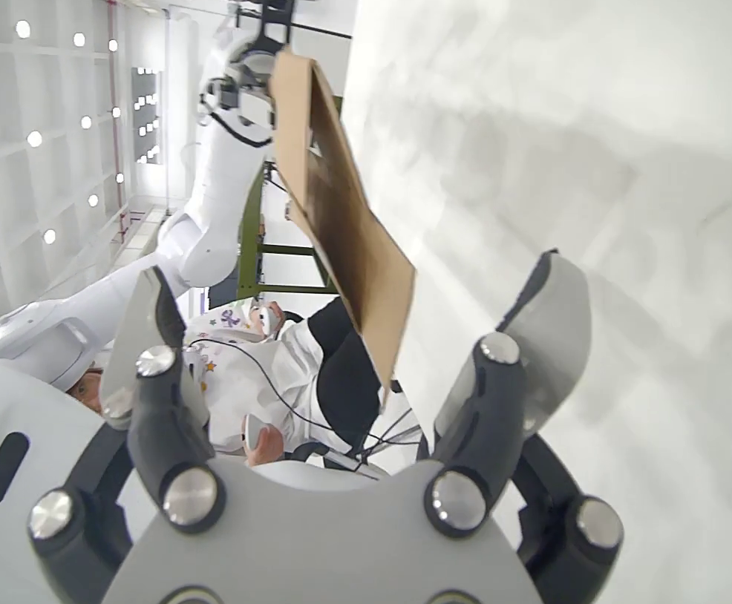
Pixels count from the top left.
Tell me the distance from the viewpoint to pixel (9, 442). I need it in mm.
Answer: 294 mm
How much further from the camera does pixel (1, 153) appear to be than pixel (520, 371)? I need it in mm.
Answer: 3620 mm
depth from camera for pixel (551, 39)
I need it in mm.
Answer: 207 mm
